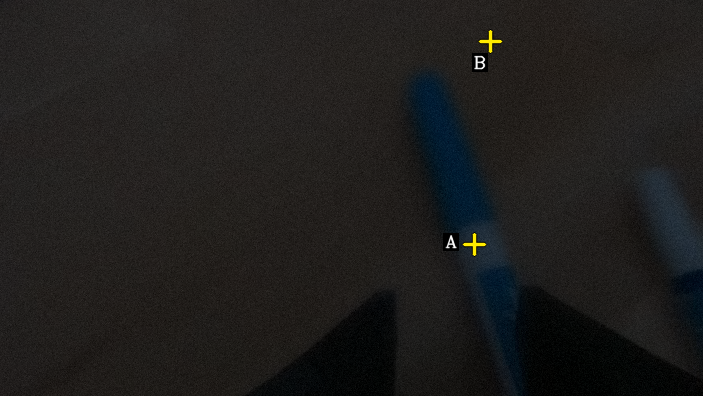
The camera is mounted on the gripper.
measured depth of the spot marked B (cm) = 14.1
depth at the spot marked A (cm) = 10.3
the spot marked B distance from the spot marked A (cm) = 6.6
